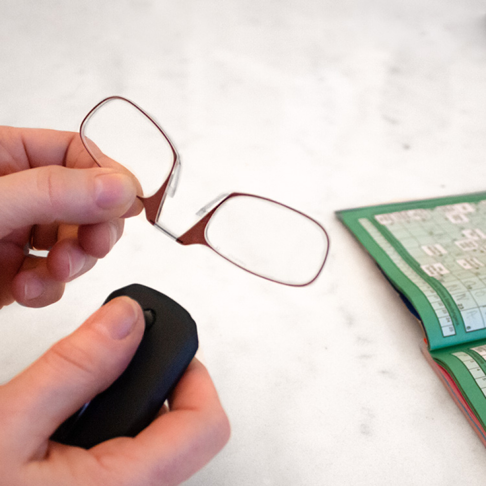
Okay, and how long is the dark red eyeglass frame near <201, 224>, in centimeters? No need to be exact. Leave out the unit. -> 10
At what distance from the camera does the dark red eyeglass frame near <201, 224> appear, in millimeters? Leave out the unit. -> 239
